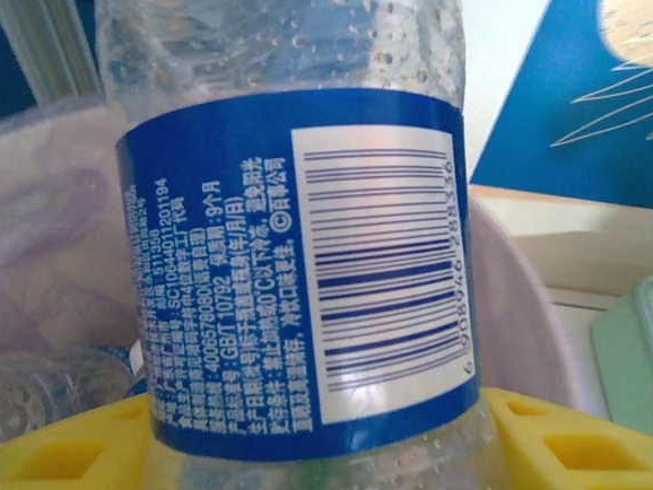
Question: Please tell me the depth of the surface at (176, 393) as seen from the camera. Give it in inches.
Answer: 2.4in

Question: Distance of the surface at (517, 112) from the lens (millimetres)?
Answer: 400mm

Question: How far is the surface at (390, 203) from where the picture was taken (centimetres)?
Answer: 6.1cm

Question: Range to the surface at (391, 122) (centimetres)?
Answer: 6.1cm

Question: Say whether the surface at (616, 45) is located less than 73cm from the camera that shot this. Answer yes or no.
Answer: Yes

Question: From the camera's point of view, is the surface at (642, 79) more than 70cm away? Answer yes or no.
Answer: No

